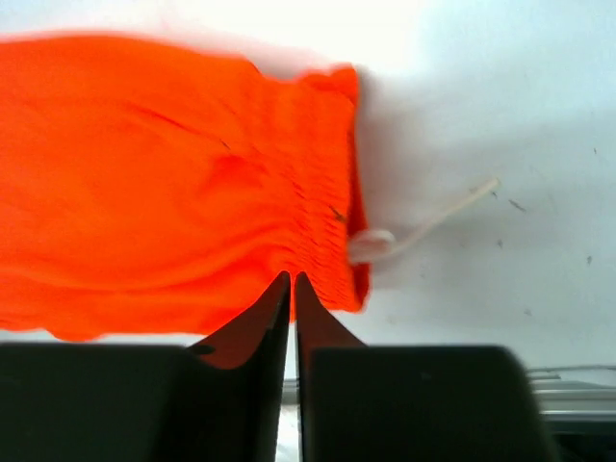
Q: what depth is the elastic waistband at (327, 192) at
A: 22.6 cm
Q: What depth would a depth sensor at the camera report for the spot at pixel (486, 281)?
A: 25.4 cm
Q: Next, the distance between the elastic waistband at (327, 192) and the white drawstring at (423, 226).
A: 7.2 cm
Q: What's the distance between the spot at pixel (486, 281) and the spot at pixel (149, 87)?
A: 25.8 cm
Q: How much is the distance from the spot at pixel (539, 86) to the spot at pixel (193, 119)?
A: 20.3 cm
Q: Estimate how far from the lens the white drawstring at (423, 226) is.
A: 24.9 cm
Q: Guess how far the spot at pixel (536, 170) is from the lens.
A: 21.6 cm
Q: Find the depth of the spot at pixel (179, 112).
A: 24.0 cm
